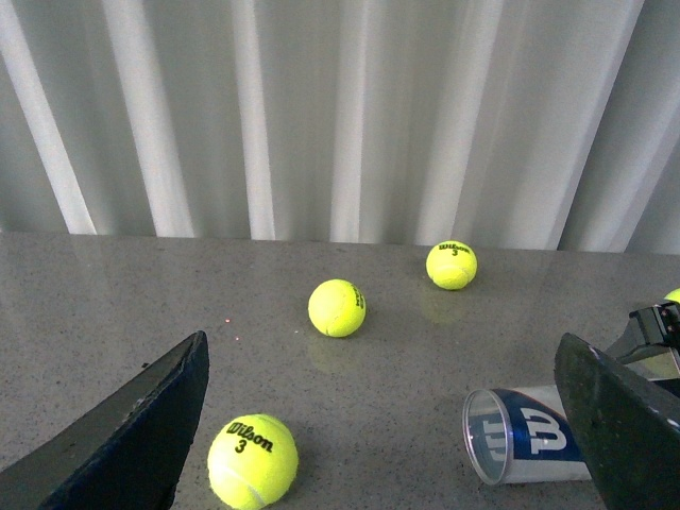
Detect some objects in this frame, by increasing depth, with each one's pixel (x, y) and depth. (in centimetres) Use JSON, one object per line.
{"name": "yellow tennis ball", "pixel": [253, 461], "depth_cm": 30.2}
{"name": "yellow tennis ball", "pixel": [337, 308], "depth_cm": 47.6}
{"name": "yellow tennis ball", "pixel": [451, 265], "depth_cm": 57.3}

